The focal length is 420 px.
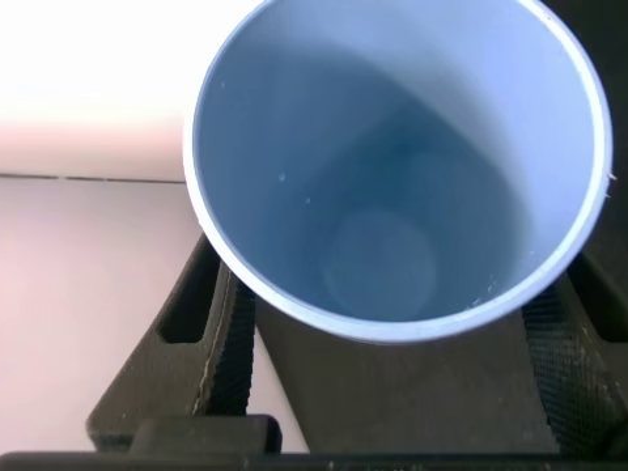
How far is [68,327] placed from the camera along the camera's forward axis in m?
0.410

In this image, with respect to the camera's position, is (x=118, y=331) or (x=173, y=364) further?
(x=118, y=331)

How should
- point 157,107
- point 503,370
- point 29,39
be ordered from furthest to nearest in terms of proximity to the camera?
point 157,107
point 29,39
point 503,370

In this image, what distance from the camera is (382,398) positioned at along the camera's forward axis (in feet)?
1.126

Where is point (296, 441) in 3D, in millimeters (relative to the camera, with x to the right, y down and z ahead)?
(-17, 207, 427)

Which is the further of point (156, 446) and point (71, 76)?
point (71, 76)

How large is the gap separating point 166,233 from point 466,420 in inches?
15.45

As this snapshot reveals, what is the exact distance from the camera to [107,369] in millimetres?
397

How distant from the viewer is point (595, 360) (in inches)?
2.84

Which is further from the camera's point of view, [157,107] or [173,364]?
[157,107]

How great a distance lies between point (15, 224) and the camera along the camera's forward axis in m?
0.457

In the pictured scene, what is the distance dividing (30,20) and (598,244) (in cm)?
45.6

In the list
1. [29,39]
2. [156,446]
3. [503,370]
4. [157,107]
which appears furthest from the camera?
[157,107]

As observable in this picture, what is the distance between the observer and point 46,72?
0.405m

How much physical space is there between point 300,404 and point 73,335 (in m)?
0.224

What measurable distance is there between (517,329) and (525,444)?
73 millimetres

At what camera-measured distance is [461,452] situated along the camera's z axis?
29.1cm

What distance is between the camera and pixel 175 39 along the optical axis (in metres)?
0.405

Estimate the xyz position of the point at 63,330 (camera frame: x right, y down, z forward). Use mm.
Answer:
(-231, 88, 407)

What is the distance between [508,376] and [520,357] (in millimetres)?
16

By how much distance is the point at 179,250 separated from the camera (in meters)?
0.517

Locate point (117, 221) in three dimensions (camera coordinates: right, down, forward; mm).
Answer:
(-227, -16, 507)

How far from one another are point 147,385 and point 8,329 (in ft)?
1.318
